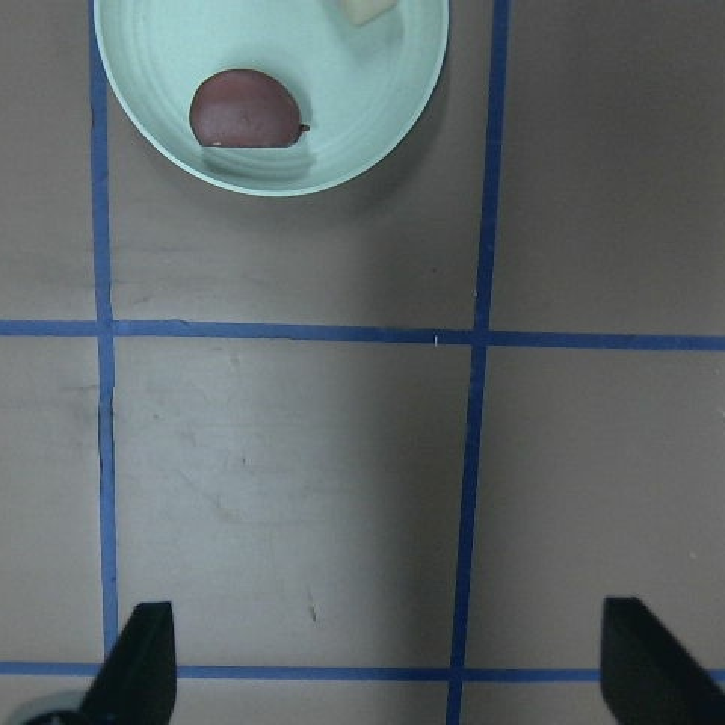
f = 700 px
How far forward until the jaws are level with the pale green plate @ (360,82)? 285 millimeters.
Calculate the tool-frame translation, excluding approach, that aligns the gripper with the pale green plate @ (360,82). Right by 7 millimeters, up by 200 millimeters.
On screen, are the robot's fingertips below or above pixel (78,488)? Below.
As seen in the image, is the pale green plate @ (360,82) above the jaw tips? Yes.
